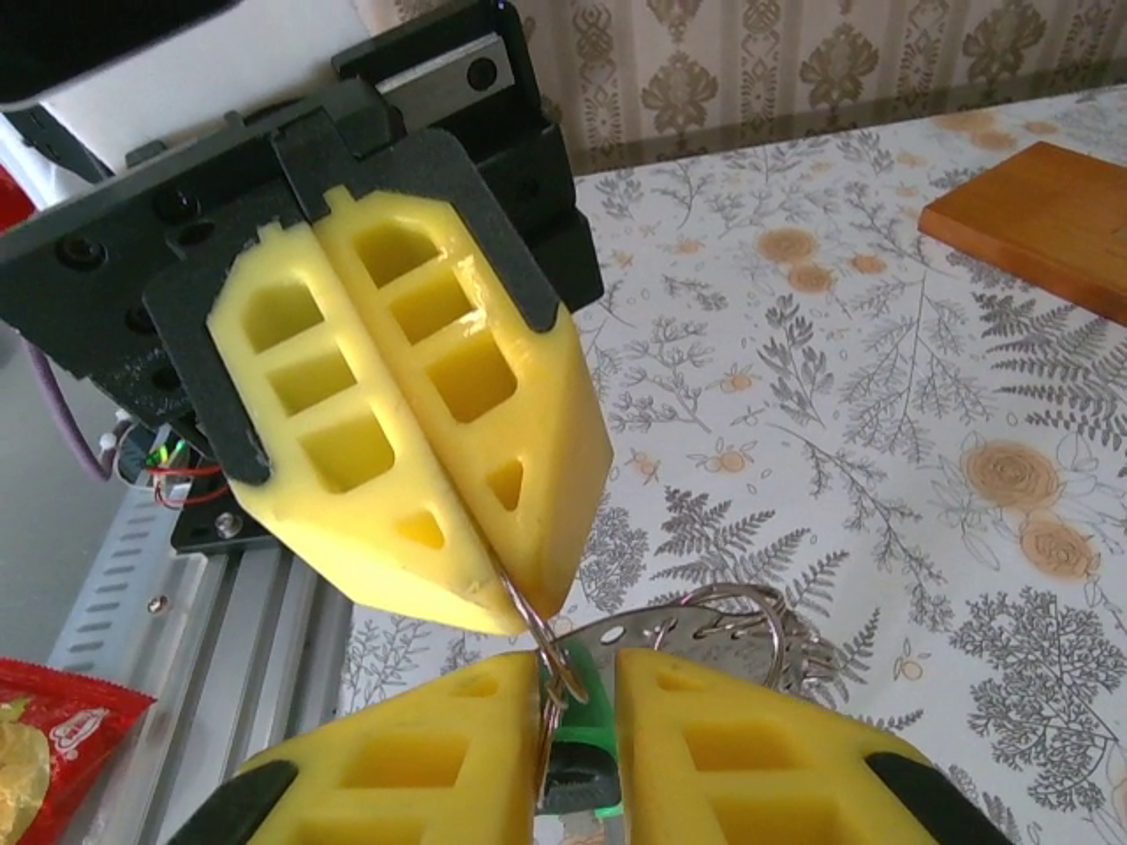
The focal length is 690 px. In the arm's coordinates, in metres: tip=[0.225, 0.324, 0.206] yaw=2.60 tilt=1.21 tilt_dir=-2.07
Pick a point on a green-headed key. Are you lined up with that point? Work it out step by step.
Green-headed key: at (576, 775)
Where the gripper would land if lowered straight down: (586, 712)
Error right in the image ≈ -0.003 m
Error up in the image ≈ -0.007 m
Image right, in the arm's axes = (cos(yaw), sin(yaw)) = (cos(2.60), sin(2.60)) = (-0.857, 0.516)
Image up, in the arm's axes = (-sin(yaw), cos(yaw)) = (-0.516, -0.857)
Move = error right × image right + error up × image up = -0.003 × (-0.857, 0.516) + (-0.007) × (-0.516, -0.857) = (0.006, 0.004) m
Target = tip + move = (0.225, 0.324) + (0.006, 0.004) = (0.231, 0.328) m
Length of the move = √(0.006² + 0.004²) = 0.007 m
Lined up (within 0.02 m)? 0.007 < 0.02, so yes
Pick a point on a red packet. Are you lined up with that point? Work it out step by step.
Red packet: at (36, 742)
Where the gripper would land if lowered straight down: (586, 712)
Error right in the image ≈ -0.245 m
Error up in the image ≈ 0.065 m (measured in the arm's xy plane; from this camera angle, the point appears below the landing spot)
Image right, in the arm's axes = (cos(yaw), sin(yaw)) = (cos(2.60), sin(2.60)) = (-0.857, 0.516)
Image up, in the arm's axes = (-sin(yaw), cos(yaw)) = (-0.516, -0.857)
Move = error right × image right + error up × image up = -0.245 × (-0.857, 0.516) + 0.065 × (-0.516, -0.857) = (0.176, -0.182) m
Target = tip + move = (0.225, 0.324) + (0.176, -0.182) = (0.401, 0.142) m
Length of the move = √(0.176² + (-0.182)²) = 0.253 m
Lined up (within 0.02 m)? 0.253 ≥ 0.02, so no
